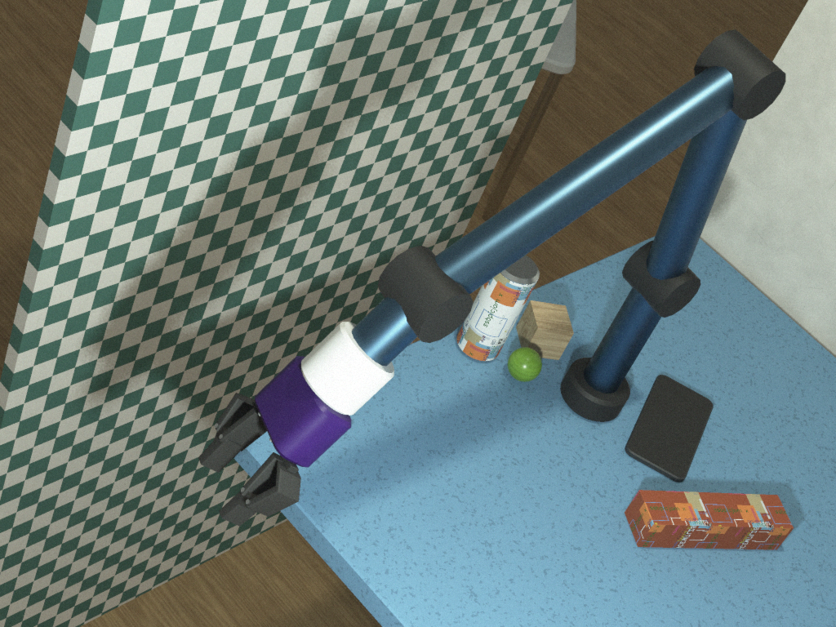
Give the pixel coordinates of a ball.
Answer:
(524,364)

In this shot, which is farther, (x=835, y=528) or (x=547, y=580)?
(x=835, y=528)

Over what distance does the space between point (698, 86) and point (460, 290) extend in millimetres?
305

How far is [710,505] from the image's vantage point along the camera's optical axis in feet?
5.601

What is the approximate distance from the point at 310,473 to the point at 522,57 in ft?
2.753

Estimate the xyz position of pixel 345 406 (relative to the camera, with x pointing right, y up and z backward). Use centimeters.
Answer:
(-6.3, -8.1, -137.7)

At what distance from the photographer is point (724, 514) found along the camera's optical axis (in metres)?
1.704

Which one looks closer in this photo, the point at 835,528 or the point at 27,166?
the point at 835,528

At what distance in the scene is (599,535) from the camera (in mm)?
1678

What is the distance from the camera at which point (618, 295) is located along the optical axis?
199.4 cm

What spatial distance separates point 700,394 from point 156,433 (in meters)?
0.791

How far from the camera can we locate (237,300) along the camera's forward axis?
212.6cm

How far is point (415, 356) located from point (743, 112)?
505mm

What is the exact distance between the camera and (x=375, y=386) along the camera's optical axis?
1377 mm

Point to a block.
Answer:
[545,329]

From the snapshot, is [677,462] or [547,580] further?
[677,462]

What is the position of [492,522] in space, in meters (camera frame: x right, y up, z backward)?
(0.078, -0.218, -1.639)

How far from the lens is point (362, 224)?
2220mm

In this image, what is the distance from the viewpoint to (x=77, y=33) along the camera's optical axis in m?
3.637
